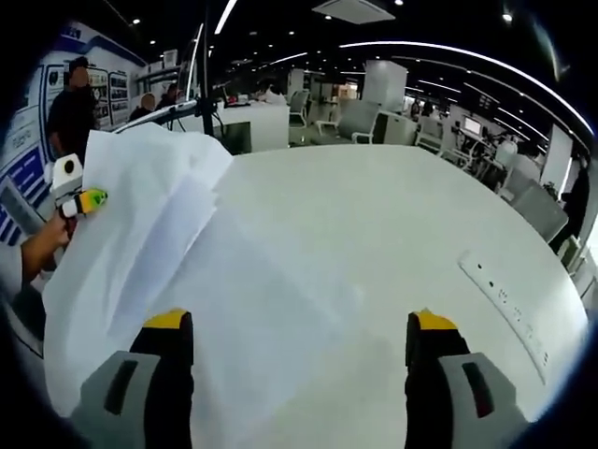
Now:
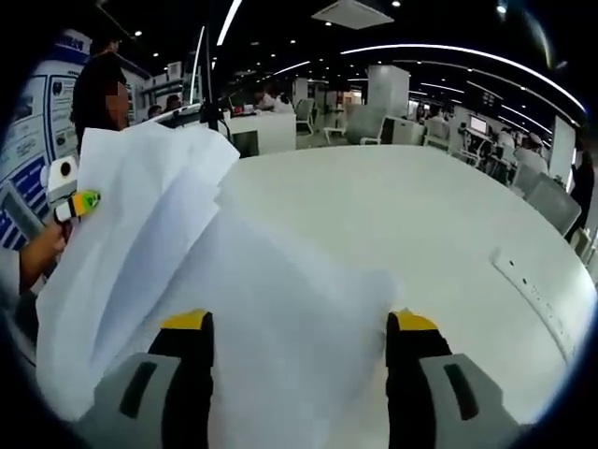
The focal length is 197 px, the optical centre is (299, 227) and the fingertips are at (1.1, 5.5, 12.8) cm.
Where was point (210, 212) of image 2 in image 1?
[207, 215]
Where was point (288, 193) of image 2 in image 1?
[277, 194]
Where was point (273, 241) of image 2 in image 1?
[262, 240]
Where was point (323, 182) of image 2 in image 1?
[310, 184]
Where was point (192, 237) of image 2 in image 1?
[191, 238]
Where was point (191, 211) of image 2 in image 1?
[190, 214]
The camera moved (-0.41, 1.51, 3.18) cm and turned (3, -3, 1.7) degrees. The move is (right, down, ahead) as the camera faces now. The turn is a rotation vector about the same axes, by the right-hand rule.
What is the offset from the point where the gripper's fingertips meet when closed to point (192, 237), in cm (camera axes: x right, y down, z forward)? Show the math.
Same point in image 1: (191, 238)
Lens distortion: too large to triangulate
Depth by eye ≈ 13.6 cm
Right of the camera ≈ -8.2 cm
Down from the camera ≈ 0.8 cm
Offset = (right, down, depth) − fingertips = (-8.2, 0.8, 13.6) − (1.1, 5.5, 12.8) = (-9.3, -4.7, 0.8) cm
Is that point where the fingertips would close? no
